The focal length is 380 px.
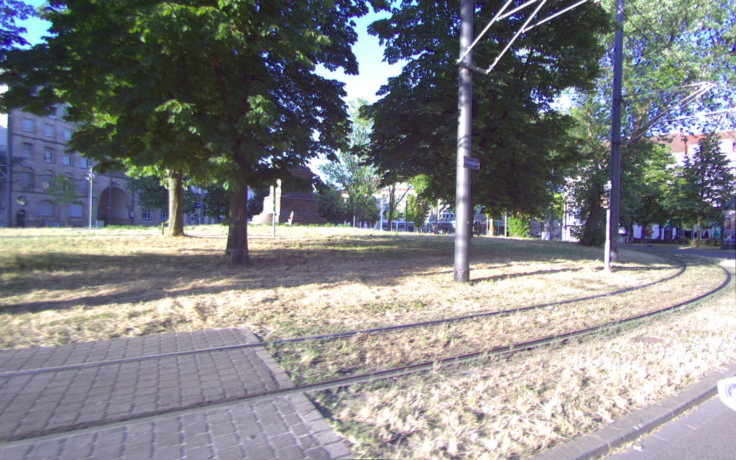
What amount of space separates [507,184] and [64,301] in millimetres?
16286

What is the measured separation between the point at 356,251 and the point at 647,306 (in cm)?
878

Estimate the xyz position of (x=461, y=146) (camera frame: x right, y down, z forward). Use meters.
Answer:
(2.19, -2.02, 9.15)

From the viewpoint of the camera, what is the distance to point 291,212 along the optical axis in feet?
120

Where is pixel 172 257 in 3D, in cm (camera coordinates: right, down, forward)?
(-535, 64, 1019)

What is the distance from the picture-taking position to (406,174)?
33.4 feet

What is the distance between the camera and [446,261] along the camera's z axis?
1214 cm

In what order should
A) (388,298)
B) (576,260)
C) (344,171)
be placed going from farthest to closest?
(344,171) > (576,260) > (388,298)

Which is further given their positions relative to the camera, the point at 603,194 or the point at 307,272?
the point at 603,194

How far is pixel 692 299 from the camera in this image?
855cm

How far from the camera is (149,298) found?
6.06 metres

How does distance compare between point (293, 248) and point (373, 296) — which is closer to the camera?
point (373, 296)

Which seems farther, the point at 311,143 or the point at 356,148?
the point at 356,148

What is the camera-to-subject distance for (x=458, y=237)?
9.19 metres

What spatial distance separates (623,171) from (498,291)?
70.3ft

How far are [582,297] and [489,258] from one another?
16.6 ft

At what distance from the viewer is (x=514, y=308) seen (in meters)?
6.99

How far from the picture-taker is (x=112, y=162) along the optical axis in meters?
8.96

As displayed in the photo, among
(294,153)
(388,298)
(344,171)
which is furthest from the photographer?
(344,171)

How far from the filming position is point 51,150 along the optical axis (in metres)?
60.8

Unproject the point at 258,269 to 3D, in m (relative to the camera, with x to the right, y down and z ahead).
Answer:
(-2.70, 0.85, 9.13)

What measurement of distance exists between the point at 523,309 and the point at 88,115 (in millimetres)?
10781

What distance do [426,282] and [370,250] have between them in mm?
5263
